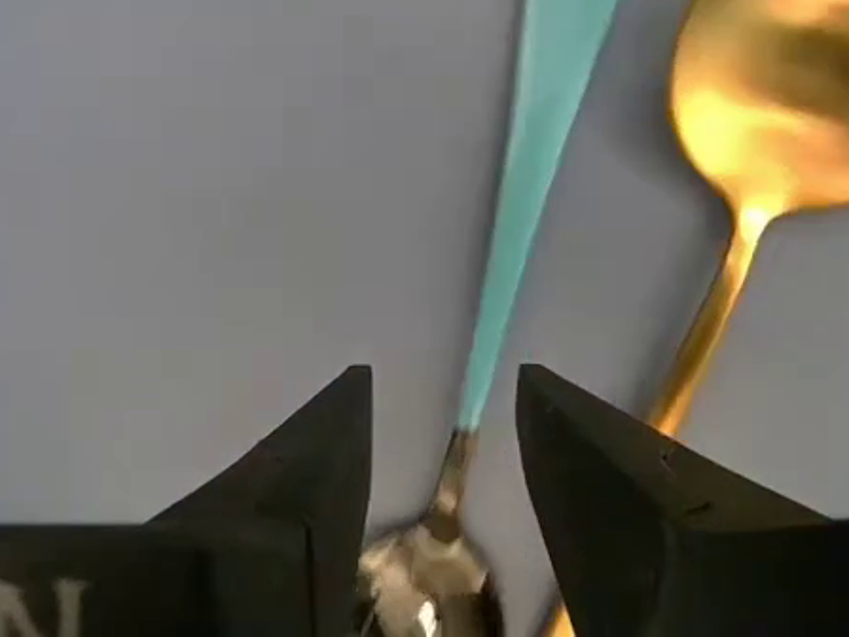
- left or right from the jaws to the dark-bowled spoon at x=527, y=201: Right.
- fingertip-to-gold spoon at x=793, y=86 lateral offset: Right by 5 cm.
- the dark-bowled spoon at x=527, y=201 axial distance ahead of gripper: 2 cm.
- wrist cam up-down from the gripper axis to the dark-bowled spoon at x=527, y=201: Up by 3 cm.
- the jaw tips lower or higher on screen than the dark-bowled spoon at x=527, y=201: Lower.
